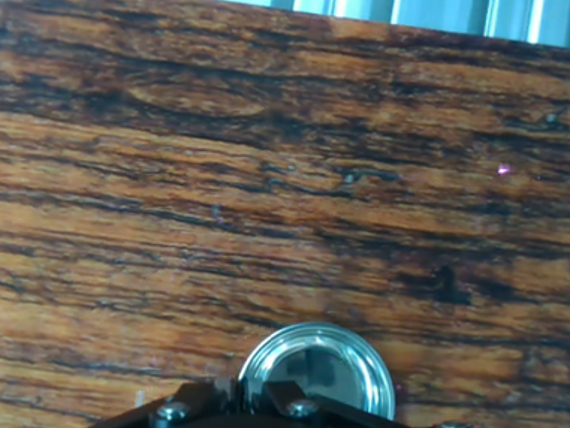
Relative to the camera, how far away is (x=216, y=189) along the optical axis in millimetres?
272

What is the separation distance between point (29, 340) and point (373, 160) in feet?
0.510

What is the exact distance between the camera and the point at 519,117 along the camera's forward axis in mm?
282

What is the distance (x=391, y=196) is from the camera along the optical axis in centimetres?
27.7

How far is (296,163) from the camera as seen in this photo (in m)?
0.274

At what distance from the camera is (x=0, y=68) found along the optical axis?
265 millimetres

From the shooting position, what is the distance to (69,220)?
0.876 feet

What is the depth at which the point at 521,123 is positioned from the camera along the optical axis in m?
0.282

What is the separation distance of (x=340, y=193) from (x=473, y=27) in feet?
0.287

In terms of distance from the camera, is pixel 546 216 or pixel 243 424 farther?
pixel 546 216

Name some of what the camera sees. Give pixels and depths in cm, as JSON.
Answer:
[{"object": "wooden board", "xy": [216, 180], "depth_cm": 27.2}, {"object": "plate", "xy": [320, 370], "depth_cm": 24.9}]

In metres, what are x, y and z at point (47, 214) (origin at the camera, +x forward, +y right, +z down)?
(0.266, -0.095, 0.000)

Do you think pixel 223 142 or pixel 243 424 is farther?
pixel 223 142

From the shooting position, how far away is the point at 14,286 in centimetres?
26.5

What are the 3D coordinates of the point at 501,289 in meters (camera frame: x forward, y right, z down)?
(0.281, 0.088, 0.031)

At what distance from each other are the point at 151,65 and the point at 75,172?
0.174ft

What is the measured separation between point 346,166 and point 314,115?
0.024 m
